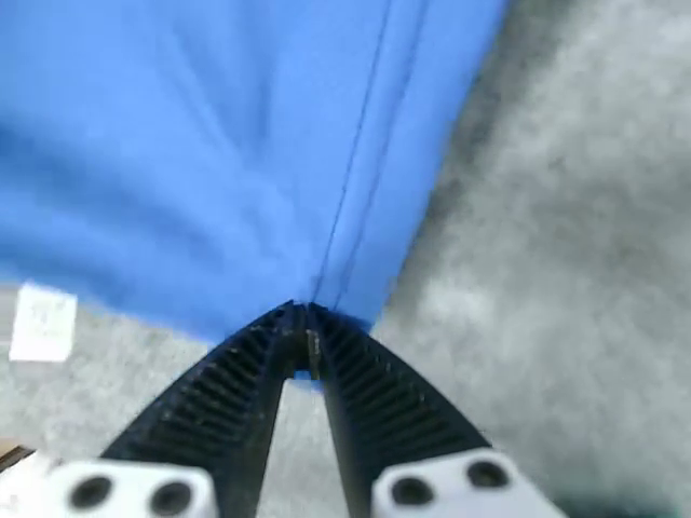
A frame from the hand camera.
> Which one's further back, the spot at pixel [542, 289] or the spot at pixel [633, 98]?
The spot at pixel [542, 289] is further away.
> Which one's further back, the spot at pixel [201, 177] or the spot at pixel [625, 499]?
The spot at pixel [625, 499] is further away.
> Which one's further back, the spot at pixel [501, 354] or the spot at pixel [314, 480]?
The spot at pixel [314, 480] is further away.
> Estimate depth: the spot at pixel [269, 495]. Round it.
Approximately 0.21 meters.
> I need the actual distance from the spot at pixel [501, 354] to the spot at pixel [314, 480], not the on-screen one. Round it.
The distance is about 0.10 meters.
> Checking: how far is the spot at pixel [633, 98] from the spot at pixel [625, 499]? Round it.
It's about 0.15 meters.
